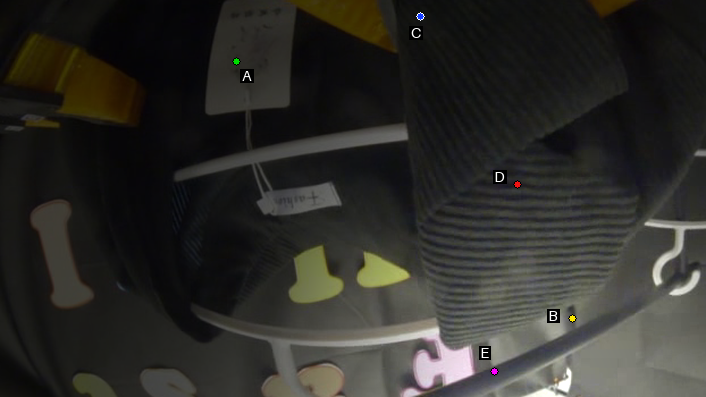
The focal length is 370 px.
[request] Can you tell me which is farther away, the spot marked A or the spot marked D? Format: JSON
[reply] {"value": "spot marked A"}
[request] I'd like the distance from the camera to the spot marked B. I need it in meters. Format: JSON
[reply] {"value_m": 1.016}
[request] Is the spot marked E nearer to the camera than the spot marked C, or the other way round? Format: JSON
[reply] {"value": "spot marked C"}
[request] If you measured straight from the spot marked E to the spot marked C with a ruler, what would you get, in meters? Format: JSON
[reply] {"value_m": 0.248}
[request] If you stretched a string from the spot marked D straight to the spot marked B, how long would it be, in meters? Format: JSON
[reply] {"value_m": 1.258}
